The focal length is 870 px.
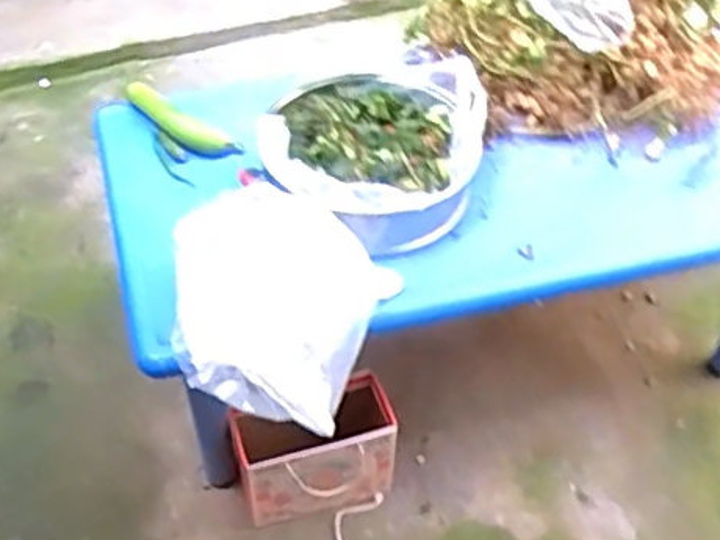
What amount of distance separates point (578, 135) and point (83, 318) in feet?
3.19

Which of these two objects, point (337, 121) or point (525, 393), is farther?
point (525, 393)

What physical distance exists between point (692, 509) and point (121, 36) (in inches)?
73.46

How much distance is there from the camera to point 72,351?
1634 millimetres

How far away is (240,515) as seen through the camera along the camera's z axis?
1.45m

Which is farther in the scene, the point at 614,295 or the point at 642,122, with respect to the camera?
the point at 614,295

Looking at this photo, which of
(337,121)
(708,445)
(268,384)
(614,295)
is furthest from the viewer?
(614,295)

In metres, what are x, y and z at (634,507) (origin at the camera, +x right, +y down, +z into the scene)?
(0.457, 0.401, 1.501)

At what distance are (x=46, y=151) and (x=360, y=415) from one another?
1143mm

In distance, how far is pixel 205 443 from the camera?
136.8cm

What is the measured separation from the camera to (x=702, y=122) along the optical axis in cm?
138.1

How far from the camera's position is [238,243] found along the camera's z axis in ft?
3.75

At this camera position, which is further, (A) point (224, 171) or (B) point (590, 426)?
(B) point (590, 426)

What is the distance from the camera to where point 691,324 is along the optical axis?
1.76 m

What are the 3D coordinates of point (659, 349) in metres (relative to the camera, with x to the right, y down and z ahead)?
(0.584, 0.159, 1.775)

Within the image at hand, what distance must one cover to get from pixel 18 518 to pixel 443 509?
2.371 feet

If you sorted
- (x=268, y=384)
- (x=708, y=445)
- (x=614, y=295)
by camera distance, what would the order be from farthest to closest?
1. (x=614, y=295)
2. (x=708, y=445)
3. (x=268, y=384)

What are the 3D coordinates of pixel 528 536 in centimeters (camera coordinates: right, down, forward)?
(27.7, 44.3, 146.7)

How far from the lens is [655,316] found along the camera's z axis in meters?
1.79

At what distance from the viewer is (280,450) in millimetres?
1328

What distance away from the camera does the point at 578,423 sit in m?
1.59

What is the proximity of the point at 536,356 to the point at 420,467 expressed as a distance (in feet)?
1.03

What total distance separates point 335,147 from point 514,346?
580mm
